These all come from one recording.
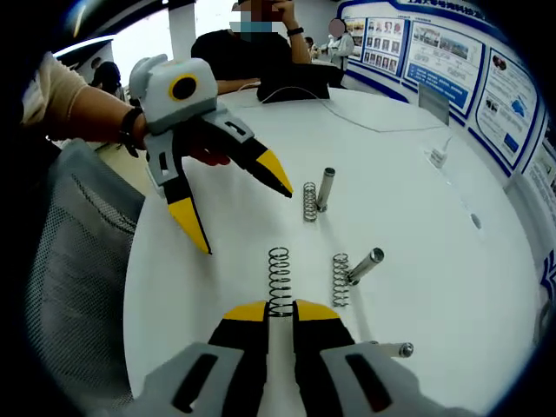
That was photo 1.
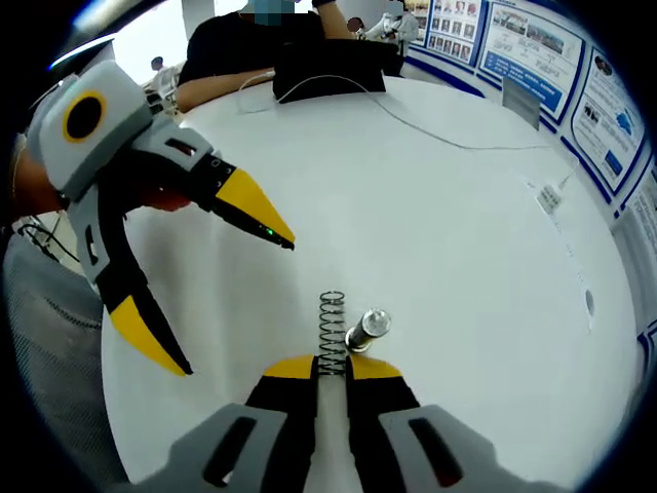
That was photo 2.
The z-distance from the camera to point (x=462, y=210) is 18.6 cm.
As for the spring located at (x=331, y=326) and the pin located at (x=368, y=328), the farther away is the spring.
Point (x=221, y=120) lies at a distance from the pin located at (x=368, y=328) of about 39.7 cm.
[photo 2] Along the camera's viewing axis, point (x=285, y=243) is 10.6 cm out.
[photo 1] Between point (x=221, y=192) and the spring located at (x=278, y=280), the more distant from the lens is point (x=221, y=192).
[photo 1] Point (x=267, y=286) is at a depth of 16.3 cm.
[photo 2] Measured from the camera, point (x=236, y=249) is 15.9 cm away.
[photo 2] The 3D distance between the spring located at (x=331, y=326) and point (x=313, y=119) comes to 27.9 cm.
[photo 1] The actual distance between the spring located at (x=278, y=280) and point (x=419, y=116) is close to 84.9 cm.
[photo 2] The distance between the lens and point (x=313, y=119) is 27.1 cm.
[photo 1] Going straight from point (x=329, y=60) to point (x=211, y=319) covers 264.4 cm.
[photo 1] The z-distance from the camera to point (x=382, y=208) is 22.2 cm.
